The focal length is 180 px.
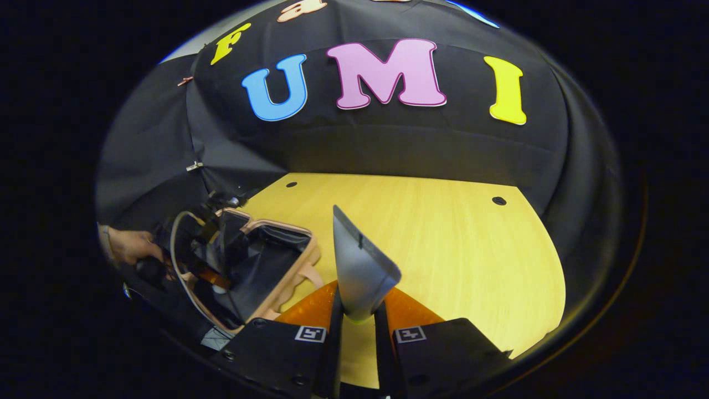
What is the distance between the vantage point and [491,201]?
1.521 feet

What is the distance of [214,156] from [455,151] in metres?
1.120

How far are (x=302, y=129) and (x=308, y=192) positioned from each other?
29.4 centimetres

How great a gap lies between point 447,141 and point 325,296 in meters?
0.604

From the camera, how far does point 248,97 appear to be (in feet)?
1.712

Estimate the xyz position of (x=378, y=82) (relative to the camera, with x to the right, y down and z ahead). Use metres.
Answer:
(0.071, -0.431, 0.423)

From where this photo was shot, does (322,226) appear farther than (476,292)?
Yes

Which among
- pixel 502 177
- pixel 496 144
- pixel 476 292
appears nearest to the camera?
pixel 476 292

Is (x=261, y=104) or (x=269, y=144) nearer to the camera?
(x=261, y=104)

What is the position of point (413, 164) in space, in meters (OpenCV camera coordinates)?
(0.219, -0.171, 0.626)

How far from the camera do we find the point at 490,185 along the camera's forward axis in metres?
0.544

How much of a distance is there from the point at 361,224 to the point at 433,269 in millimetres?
243

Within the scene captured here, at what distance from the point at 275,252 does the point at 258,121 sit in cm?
64.3

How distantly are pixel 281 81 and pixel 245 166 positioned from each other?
21.69 inches

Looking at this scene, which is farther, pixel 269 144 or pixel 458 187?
pixel 269 144

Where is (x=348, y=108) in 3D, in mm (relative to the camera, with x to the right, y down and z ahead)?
(-25, -373, 523)

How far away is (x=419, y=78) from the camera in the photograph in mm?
377

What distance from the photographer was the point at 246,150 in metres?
0.773

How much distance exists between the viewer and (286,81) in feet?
1.535

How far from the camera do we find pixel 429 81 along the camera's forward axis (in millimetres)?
371

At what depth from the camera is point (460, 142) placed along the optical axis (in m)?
0.486

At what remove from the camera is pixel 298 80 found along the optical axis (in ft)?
1.513

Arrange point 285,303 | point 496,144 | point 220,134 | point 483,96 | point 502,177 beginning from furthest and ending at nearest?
1. point 220,134
2. point 502,177
3. point 496,144
4. point 483,96
5. point 285,303
